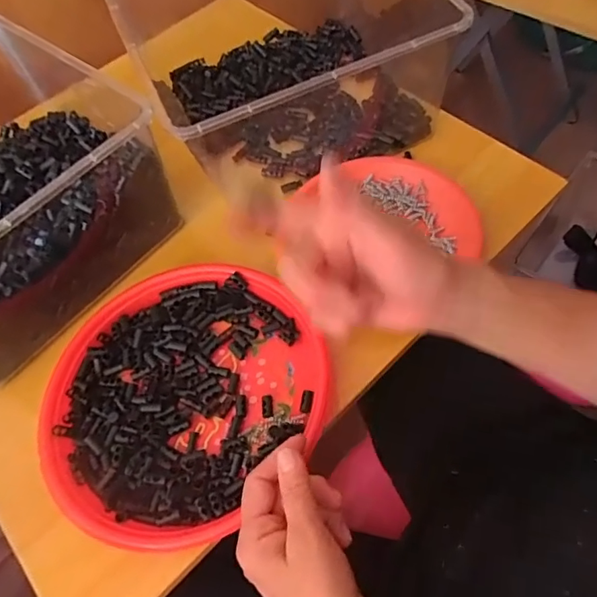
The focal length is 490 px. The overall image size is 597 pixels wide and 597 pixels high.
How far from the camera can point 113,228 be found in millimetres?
484

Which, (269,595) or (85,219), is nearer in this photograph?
(269,595)

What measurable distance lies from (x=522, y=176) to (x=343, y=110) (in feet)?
0.735

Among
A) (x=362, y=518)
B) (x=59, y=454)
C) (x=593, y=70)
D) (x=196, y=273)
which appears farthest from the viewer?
(x=593, y=70)

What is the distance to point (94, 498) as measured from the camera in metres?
0.415

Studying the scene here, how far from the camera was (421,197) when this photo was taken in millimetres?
500

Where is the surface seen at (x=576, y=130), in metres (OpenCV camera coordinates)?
(0.650, -0.392, 1.063)

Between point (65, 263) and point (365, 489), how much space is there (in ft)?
1.283

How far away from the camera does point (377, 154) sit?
1.749 feet

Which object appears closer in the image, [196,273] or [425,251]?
[425,251]

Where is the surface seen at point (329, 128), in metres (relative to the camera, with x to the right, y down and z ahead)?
(0.039, -0.201, 0.575)

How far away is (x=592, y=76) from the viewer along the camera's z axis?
1.033 m

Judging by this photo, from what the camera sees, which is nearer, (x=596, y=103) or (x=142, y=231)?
(x=142, y=231)

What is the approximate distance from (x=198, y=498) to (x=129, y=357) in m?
0.149

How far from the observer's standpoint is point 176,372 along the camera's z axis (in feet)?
1.500

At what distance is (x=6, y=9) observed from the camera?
809 millimetres

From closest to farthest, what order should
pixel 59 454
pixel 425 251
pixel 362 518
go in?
pixel 425 251 → pixel 59 454 → pixel 362 518

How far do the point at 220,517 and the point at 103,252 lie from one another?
26.8cm

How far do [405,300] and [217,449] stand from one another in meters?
0.222

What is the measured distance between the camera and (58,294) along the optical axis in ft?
1.583

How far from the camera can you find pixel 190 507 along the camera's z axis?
1.301 ft

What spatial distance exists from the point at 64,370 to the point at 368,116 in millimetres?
417

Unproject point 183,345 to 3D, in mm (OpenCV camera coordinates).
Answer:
(-100, 42, 460)
